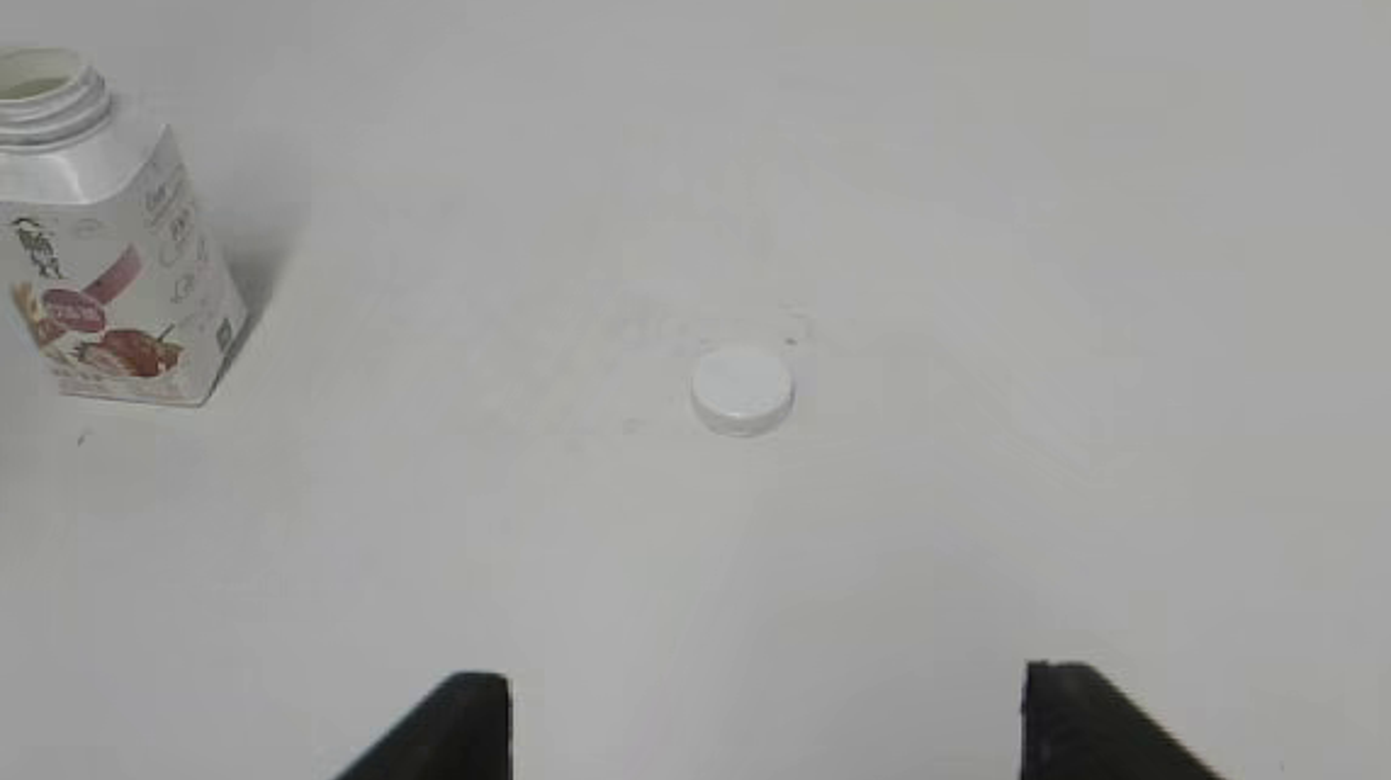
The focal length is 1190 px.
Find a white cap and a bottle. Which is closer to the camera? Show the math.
White cap: at (742, 382), depth ≈ 43.0 cm
Bottle: at (115, 283), depth ≈ 38.0 cm
Comparison: 38.0 < 43.0
Closer to the camera: bottle
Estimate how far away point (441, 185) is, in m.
0.489
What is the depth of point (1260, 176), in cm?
50.9
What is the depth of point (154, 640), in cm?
36.4
